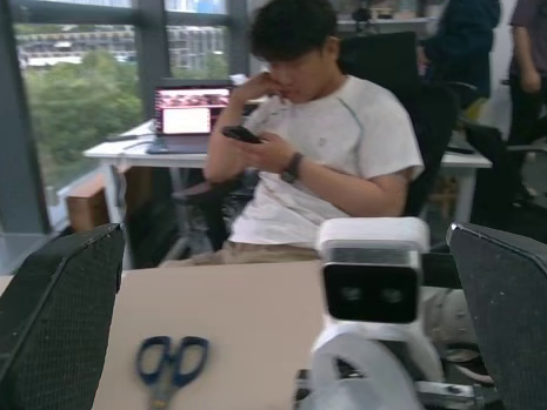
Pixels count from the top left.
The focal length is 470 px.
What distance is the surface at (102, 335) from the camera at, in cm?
8.6

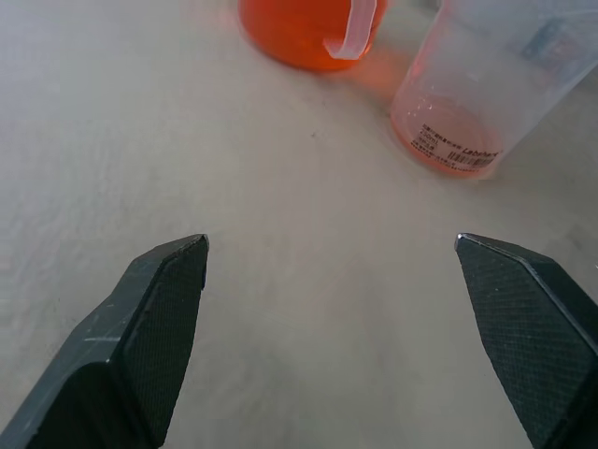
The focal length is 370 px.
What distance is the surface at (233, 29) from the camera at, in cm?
24.9

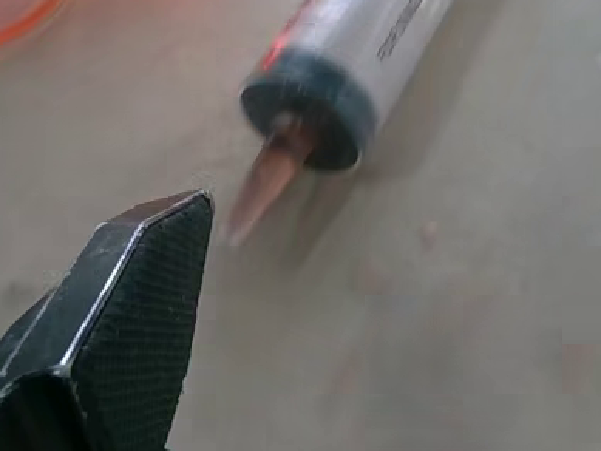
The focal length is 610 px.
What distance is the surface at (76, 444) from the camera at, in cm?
6.7

